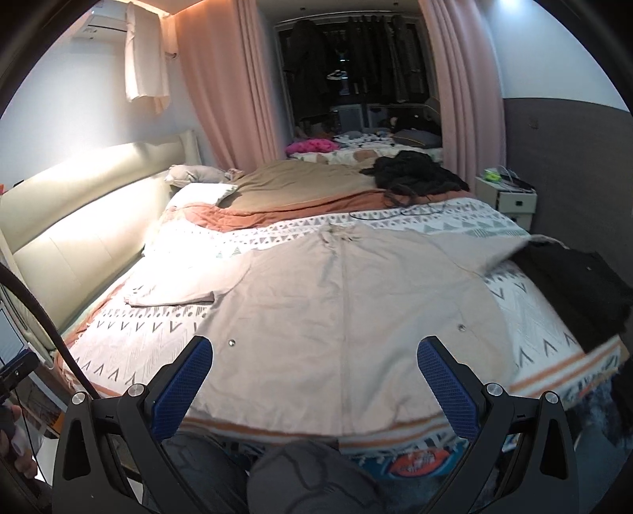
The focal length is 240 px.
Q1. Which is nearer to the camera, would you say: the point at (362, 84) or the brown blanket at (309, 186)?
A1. the brown blanket at (309, 186)

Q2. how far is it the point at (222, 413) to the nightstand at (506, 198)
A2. 187.2 cm

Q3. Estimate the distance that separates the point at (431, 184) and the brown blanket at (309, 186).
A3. 68.7 cm

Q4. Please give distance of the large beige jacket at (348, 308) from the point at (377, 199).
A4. 77.5 cm

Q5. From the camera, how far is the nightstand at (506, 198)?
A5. 130.9 cm

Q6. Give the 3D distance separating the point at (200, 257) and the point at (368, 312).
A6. 71.3 cm

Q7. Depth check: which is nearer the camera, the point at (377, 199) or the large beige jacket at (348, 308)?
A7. the large beige jacket at (348, 308)

